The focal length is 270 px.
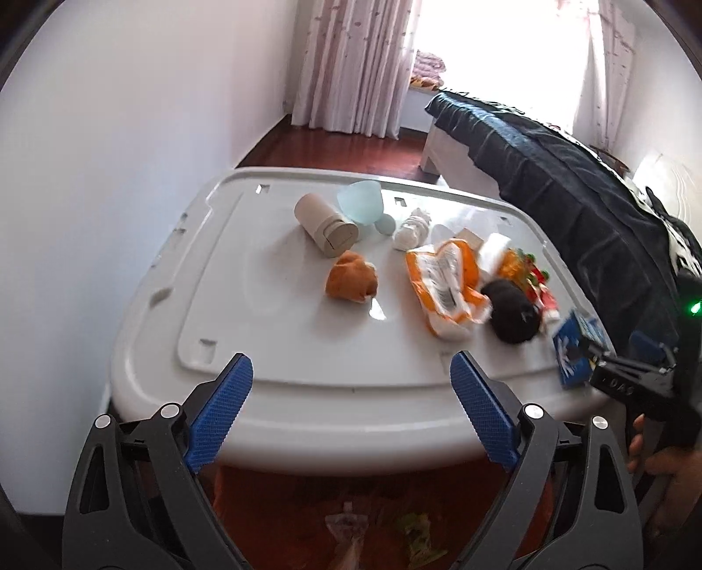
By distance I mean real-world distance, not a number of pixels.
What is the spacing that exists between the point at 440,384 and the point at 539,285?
0.22 metres

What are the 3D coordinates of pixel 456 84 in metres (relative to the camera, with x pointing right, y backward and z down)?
(0.890, -1.742, -1.743)

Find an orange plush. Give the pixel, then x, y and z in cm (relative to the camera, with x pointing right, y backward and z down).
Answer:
(351, 281), at (-0.2, -25.4, -0.4)

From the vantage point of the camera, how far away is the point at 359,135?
5.931 feet

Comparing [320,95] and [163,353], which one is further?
[320,95]

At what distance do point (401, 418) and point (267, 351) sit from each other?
0.410 ft

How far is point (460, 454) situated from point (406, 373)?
8.9cm

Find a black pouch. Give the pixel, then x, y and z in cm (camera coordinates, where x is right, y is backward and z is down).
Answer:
(511, 314), at (16.2, -24.2, 3.0)

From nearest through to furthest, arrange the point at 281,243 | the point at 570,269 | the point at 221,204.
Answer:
the point at 281,243 → the point at 221,204 → the point at 570,269

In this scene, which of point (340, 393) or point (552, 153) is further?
point (552, 153)

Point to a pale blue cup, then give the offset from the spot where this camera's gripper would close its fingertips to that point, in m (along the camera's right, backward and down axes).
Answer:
[362,200], offset (0.012, -0.205, -0.144)

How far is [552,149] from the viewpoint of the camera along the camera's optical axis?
0.48 meters

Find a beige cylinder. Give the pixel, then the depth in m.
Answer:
[327,224], 0.289 m

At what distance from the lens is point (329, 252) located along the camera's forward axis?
0.31 meters

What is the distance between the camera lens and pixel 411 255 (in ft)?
0.99

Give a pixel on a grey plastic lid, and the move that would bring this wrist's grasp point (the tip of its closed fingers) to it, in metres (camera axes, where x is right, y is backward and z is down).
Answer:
(272, 333), offset (-0.072, -0.102, 0.009)

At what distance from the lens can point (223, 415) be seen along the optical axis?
3.00 inches

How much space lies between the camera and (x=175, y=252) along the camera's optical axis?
0.27 meters

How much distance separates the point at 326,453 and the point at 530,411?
149 mm

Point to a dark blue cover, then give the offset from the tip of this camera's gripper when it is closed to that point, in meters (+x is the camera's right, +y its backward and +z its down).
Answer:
(571, 184), offset (0.472, -0.283, -0.252)

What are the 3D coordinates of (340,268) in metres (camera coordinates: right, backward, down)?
(-0.013, -0.257, -0.015)

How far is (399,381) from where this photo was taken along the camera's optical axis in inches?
8.61

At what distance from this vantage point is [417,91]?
1.64m
